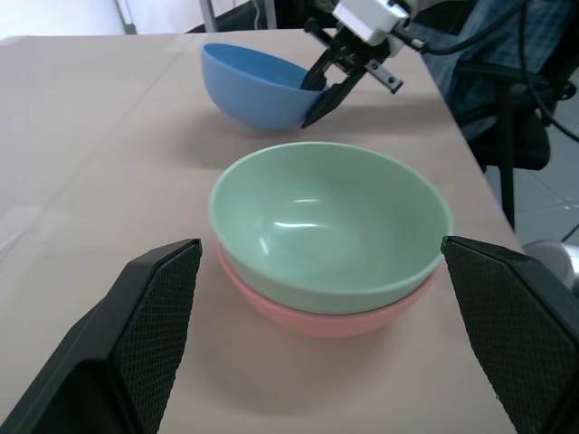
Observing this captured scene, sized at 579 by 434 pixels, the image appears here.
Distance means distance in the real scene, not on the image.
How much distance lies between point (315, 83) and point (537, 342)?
1.086 ft

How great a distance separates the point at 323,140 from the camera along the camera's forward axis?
36.7cm

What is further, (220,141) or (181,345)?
(220,141)

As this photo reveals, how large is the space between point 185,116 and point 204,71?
0.387 feet

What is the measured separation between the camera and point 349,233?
0.268 m

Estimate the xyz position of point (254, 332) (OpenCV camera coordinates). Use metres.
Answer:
(-0.021, 0.069, 0.215)

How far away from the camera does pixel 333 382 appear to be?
0.194 metres

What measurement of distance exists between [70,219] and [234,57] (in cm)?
23.1

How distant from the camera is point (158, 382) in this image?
0.230 feet

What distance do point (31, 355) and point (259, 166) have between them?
187 mm

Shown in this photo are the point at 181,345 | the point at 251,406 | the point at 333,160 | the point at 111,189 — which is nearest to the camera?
the point at 181,345

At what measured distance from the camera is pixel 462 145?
0.357 metres

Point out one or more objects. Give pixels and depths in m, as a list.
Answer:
- pink bowl (317,318): 0.171 m

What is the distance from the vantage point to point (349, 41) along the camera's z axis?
33.0cm

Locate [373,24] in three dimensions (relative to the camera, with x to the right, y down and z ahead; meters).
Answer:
(0.072, -0.166, 0.302)

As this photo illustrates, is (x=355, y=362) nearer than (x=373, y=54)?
Yes

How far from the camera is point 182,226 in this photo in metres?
0.287

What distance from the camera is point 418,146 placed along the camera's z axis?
1.171 feet
